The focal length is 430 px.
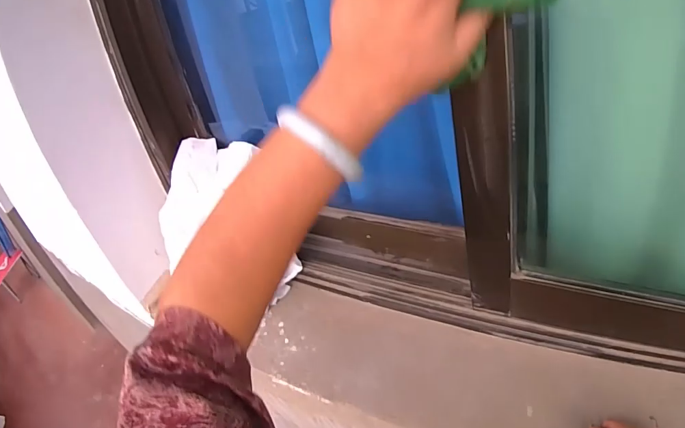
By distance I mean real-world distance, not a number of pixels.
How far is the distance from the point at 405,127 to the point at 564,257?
0.33 metres

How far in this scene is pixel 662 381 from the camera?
37.0 centimetres

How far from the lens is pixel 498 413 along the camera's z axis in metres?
0.42

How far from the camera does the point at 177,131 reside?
0.68 m

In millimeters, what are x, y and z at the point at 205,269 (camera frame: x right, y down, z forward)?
(-93, 35, 272)

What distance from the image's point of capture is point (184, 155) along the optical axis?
660 mm

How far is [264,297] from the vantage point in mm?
297

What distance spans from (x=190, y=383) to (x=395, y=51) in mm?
245

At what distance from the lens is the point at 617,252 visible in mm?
539

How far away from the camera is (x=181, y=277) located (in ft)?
0.91

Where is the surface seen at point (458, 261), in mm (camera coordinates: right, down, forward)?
(151, 63, 540)

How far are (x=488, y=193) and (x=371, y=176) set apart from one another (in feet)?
0.92

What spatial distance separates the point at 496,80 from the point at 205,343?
11.46 inches

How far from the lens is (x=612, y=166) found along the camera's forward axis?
0.46 meters

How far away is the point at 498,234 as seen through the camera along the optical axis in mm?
411

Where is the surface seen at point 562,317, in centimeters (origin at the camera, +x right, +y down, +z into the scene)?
(34.0, 16.3, 58.5)
